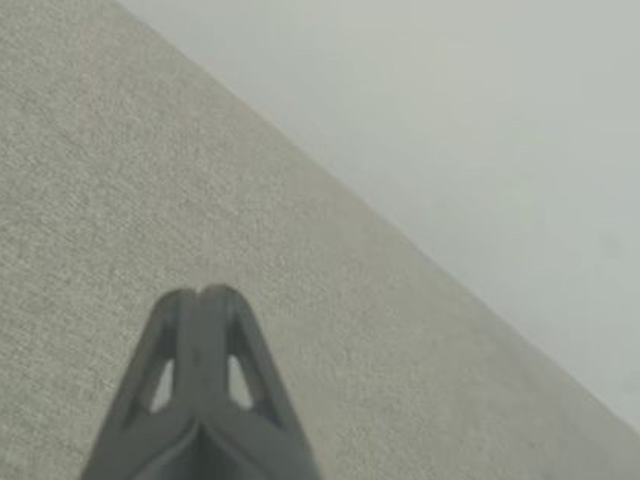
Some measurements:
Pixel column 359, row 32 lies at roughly 64.5 centimeters from the camera.
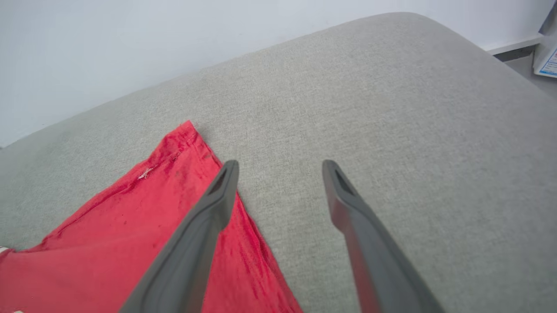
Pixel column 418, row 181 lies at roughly 17.6 centimeters from the camera.
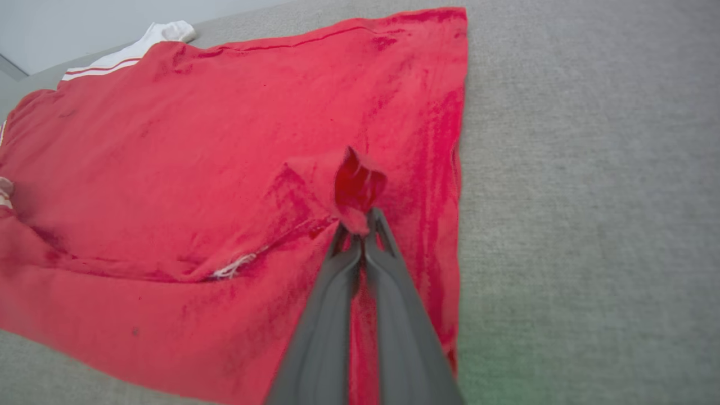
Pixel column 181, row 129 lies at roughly 19.1 centimeters from the camera.
